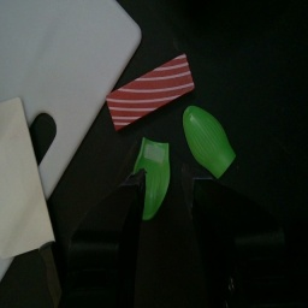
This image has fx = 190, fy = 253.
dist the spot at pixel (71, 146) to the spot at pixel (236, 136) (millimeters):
150
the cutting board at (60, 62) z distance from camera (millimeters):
167
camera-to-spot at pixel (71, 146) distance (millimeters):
169
